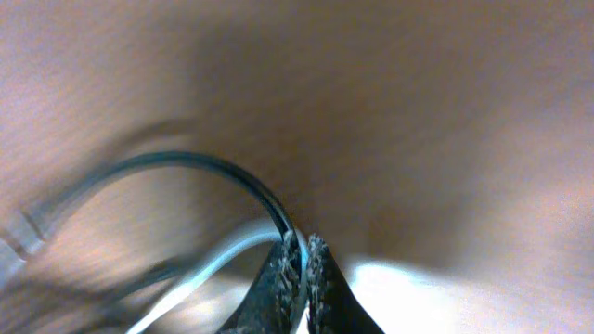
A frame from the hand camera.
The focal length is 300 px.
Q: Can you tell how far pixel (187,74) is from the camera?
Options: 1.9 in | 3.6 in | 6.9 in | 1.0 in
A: 3.6 in
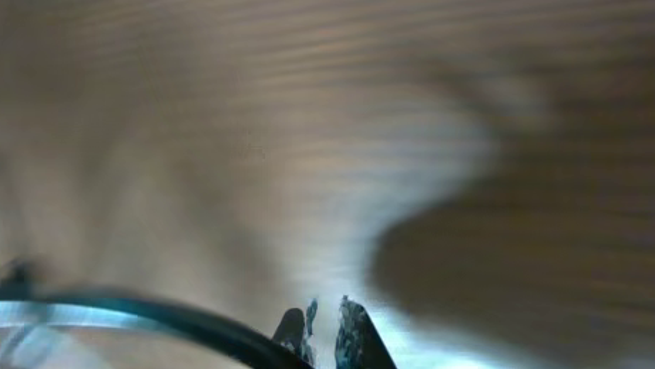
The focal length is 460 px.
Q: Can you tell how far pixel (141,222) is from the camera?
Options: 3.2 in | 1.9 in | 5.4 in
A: 5.4 in
